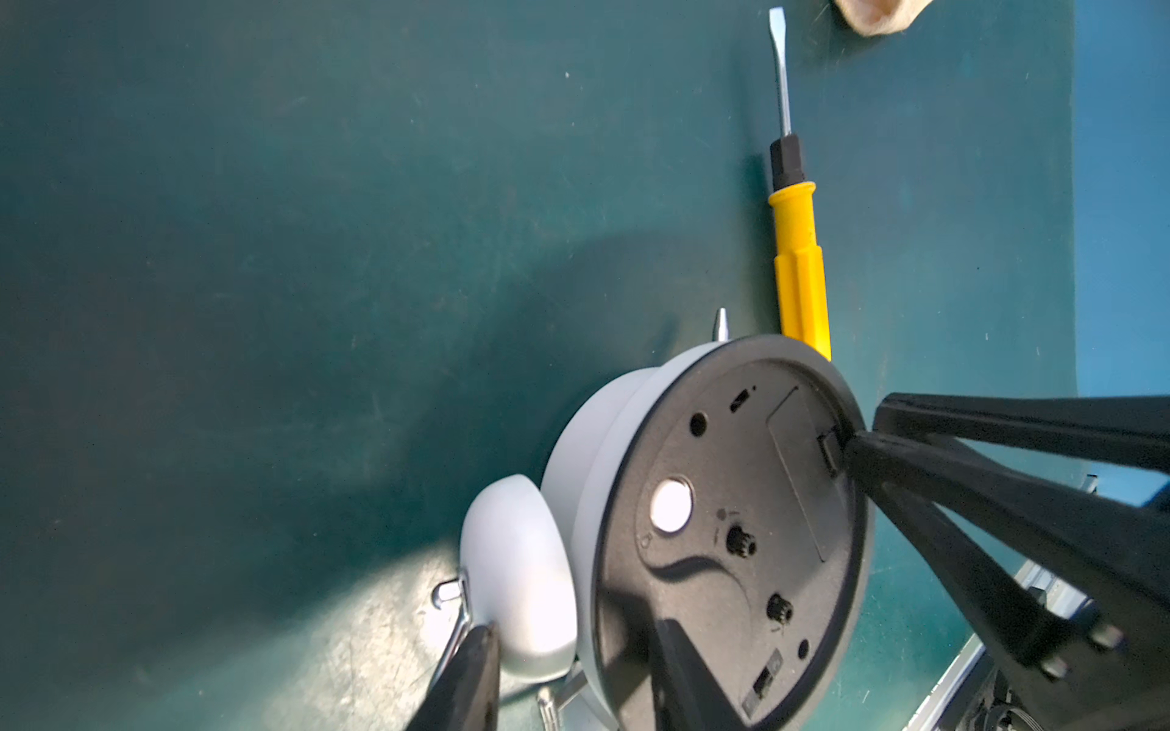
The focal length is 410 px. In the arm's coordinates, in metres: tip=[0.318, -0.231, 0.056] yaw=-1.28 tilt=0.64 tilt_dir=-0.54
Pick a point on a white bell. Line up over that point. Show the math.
White bell: pixel (520, 569)
Going straight down, the gripper lands at: (578, 624)
Error right in the image ~ -0.012 m
Error up in the image ~ 0.014 m
Image right, in the arm's axes = (cos(yaw), sin(yaw)) = (cos(-1.28), sin(-1.28)) = (0.287, -0.958)
Image up, in the arm's axes = (-sin(yaw), cos(yaw)) = (0.958, 0.287)
Move = error right * image right + error up * image up = -0.012 * (0.287, -0.958) + 0.014 * (0.958, 0.287) = (0.010, 0.016) m
Target = tip + move = (0.318, -0.231) + (0.010, 0.016) = (0.328, -0.215) m
Length of the move = sqrt(0.010**2 + 0.016**2) = 0.019 m
Already lined up (within 0.02 m)? 0.019 < 0.02, so yes
